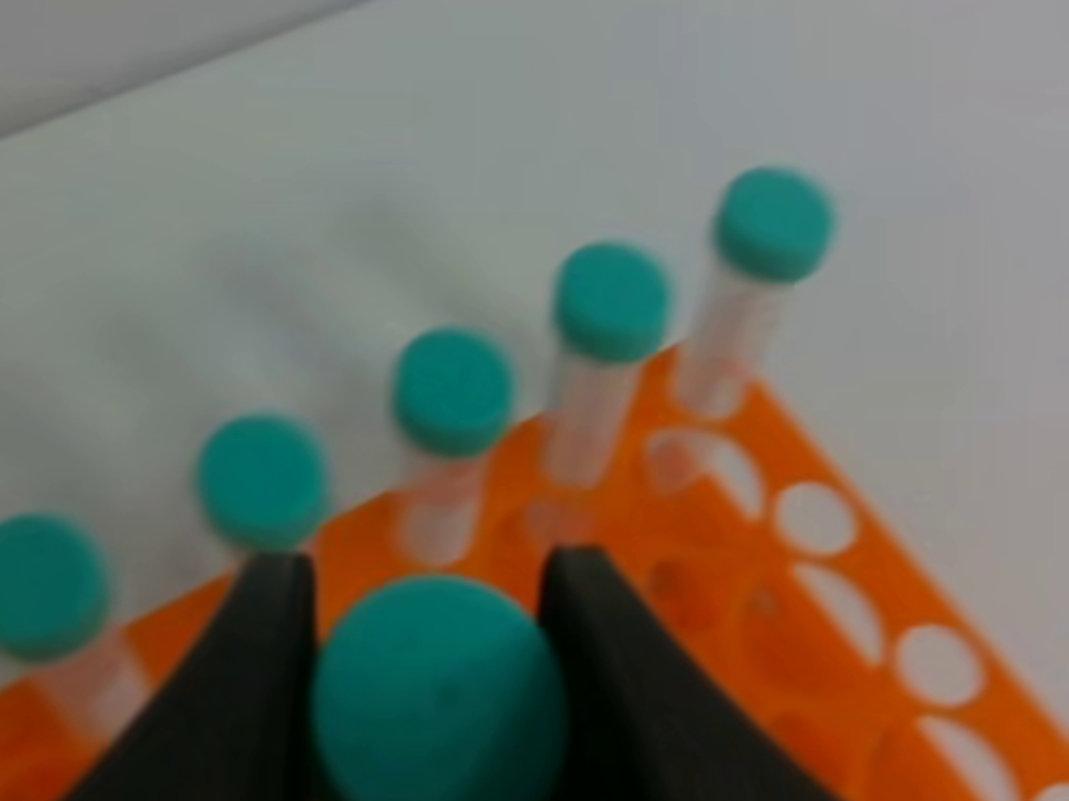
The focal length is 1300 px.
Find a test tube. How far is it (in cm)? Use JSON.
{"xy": [438, 707], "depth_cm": 9.5}
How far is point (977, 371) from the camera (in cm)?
33.0
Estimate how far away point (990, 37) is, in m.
0.400
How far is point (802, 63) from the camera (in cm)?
40.1
